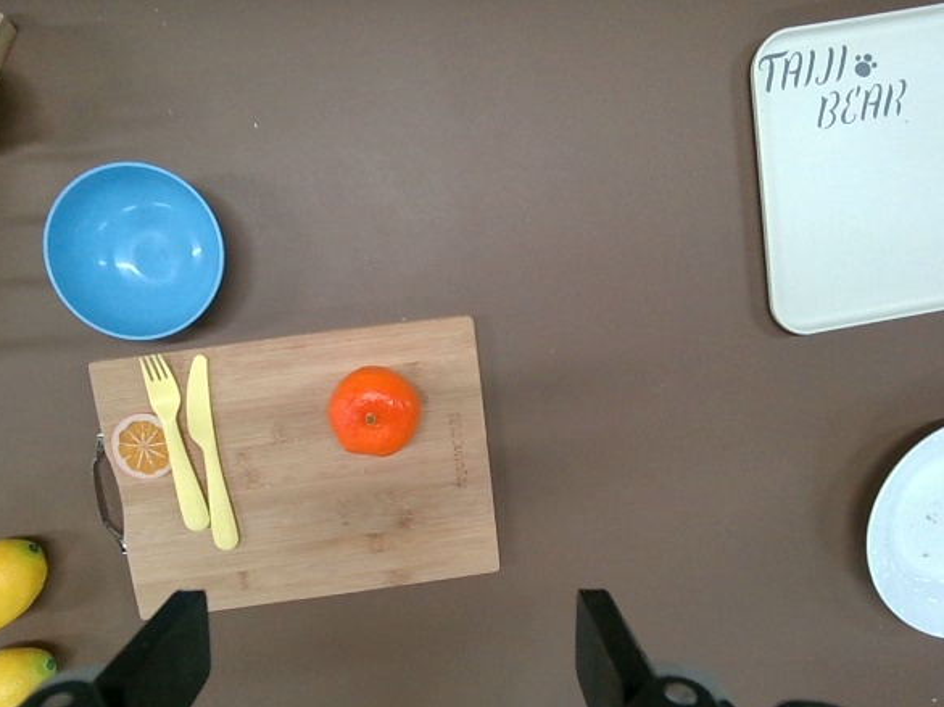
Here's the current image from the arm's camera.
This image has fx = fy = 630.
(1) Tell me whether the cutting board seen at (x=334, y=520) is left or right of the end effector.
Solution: Left
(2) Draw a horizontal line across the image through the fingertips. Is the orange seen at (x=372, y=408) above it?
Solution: Yes
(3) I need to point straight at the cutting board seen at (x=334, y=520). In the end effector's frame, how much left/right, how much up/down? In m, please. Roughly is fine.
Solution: Left 0.08 metres; down 0.11 metres
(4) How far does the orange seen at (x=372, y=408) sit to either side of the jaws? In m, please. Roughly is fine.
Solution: Left 0.04 metres
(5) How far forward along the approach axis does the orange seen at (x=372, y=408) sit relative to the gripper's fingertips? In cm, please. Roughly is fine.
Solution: 32 centimetres
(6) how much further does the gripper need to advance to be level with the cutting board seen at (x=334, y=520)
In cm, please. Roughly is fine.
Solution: 39 centimetres
